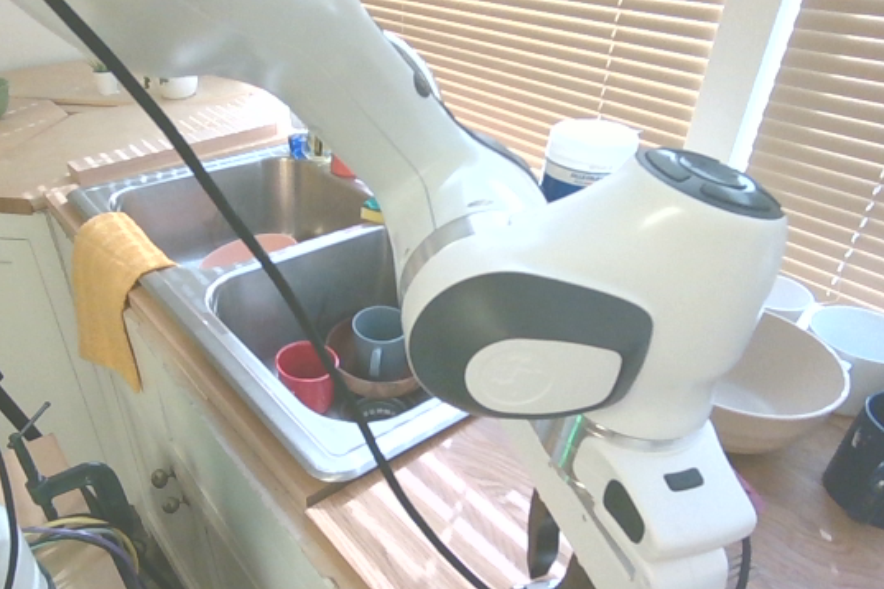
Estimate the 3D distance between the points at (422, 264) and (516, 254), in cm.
4.9
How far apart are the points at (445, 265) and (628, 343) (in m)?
0.086
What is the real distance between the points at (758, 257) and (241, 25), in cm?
23.0
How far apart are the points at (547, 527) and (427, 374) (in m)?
0.231
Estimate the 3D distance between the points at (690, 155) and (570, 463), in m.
0.173
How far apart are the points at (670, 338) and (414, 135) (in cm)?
16.7
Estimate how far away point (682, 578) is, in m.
0.331
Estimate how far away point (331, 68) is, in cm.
31.9
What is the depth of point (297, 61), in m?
0.305
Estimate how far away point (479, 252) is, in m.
0.290
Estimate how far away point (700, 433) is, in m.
0.342
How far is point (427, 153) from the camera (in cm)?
36.2
